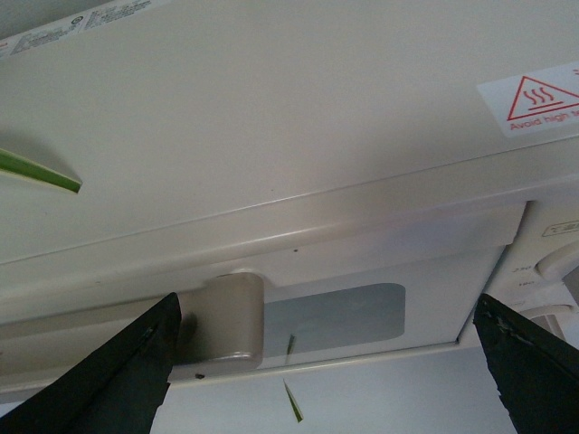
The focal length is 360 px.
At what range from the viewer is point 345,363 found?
0.233m

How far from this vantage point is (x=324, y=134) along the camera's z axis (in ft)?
0.362

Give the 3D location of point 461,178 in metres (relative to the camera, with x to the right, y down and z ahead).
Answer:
(0.044, -0.011, 0.091)

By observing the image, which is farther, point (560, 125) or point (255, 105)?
point (255, 105)

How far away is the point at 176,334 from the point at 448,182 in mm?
82

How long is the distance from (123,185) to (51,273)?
0.035m

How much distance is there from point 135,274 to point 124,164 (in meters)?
0.044

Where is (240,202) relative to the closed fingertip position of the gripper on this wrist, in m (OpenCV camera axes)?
(-0.022, -0.028, 0.004)

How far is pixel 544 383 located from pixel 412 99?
0.081 metres

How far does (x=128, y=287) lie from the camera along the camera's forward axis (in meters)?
0.107

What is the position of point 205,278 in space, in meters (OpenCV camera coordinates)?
(-0.025, 0.017, 0.108)

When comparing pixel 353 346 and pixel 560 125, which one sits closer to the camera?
pixel 560 125

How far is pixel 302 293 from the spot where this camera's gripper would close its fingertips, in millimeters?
29

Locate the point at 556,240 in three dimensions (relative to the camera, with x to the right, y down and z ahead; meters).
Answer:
(0.081, 0.006, 0.108)

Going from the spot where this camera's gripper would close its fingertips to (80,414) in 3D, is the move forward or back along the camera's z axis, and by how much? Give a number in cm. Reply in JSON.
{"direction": "back", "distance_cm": 4.1}

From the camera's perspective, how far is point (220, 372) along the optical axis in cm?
9.9

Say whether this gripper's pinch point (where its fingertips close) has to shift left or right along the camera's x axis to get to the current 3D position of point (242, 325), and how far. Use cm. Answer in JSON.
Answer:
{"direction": "left", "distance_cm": 2.1}

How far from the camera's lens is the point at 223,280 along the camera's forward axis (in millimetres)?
107

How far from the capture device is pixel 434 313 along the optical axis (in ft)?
0.535

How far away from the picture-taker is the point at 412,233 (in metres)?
0.098

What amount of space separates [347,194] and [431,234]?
2.6cm

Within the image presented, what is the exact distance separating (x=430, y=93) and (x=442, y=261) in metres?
0.053

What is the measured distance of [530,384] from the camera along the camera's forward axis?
0.261 feet

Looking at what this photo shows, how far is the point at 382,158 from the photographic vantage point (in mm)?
100

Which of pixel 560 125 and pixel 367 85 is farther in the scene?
pixel 367 85

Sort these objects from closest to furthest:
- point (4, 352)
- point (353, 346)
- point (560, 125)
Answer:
point (560, 125)
point (4, 352)
point (353, 346)

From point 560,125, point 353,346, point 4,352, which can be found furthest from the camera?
point 353,346
